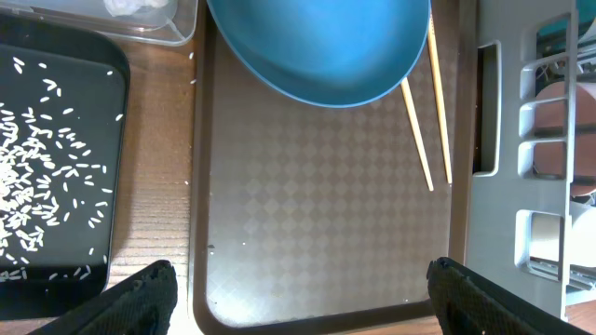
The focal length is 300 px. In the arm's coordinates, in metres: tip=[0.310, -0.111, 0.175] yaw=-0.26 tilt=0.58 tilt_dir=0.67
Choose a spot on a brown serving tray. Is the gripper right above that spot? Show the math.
Brown serving tray: pixel (321, 228)
Going straight down, the gripper lands at: (223, 205)
Error right in the image: about 0.094 m
Error up in the image: about -0.026 m
Image right, in the arm's axes = (cos(yaw), sin(yaw)) = (cos(-0.26), sin(-0.26)) = (0.966, -0.257)
Image up, in the arm's axes = (-sin(yaw), cos(yaw)) = (0.257, 0.966)
Move = error right * image right + error up * image up = 0.094 * (0.966, -0.257) + (-0.026) * (0.257, 0.966) = (0.084, -0.049) m
Target = tip + move = (0.310, -0.111) + (0.084, -0.049) = (0.394, -0.160) m
Distance to move = sqrt(0.084^2 + (-0.049)^2) = 0.097 m
Lined up (within 0.02 m)? 0.097 >= 0.02, so no
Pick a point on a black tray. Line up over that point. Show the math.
Black tray: pixel (79, 55)
Going straight down, the gripper lands at: (223, 205)
Error right in the image: about -0.105 m
Error up in the image: about 0.116 m
Image right, in the arm's axes = (cos(yaw), sin(yaw)) = (cos(-0.26), sin(-0.26)) = (0.966, -0.257)
Image up, in the arm's axes = (-sin(yaw), cos(yaw)) = (0.257, 0.966)
Move = error right * image right + error up * image up = -0.105 * (0.966, -0.257) + 0.116 * (0.257, 0.966) = (-0.072, 0.139) m
Target = tip + move = (0.310, -0.111) + (-0.072, 0.139) = (0.238, 0.028) m
Distance to move = sqrt((-0.072)^2 + 0.139^2) = 0.157 m
Lined up before moving (within 0.02 m)? 0.157 >= 0.02, so no
